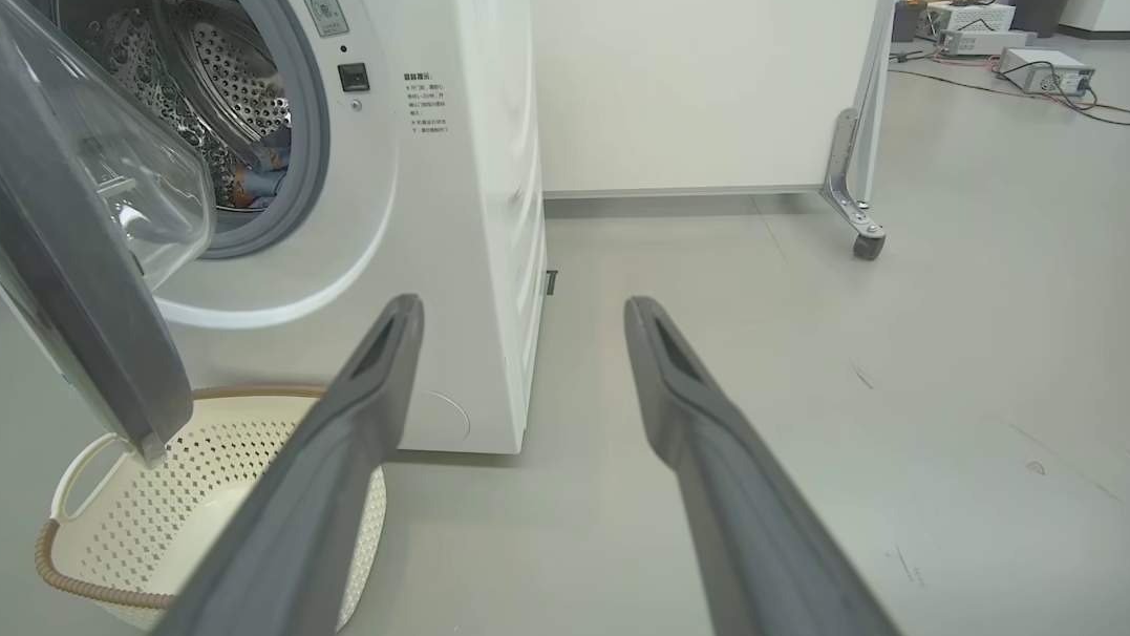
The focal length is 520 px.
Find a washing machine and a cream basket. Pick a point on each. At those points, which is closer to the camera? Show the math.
Washing machine: at (282, 32), depth ≈ 39.4 cm
Cream basket: at (120, 551), depth ≈ 53.7 cm
Depths: 39.4 < 53.7
Closer: washing machine
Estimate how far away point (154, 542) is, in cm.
58.0
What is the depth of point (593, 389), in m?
0.76
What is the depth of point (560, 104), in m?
1.08
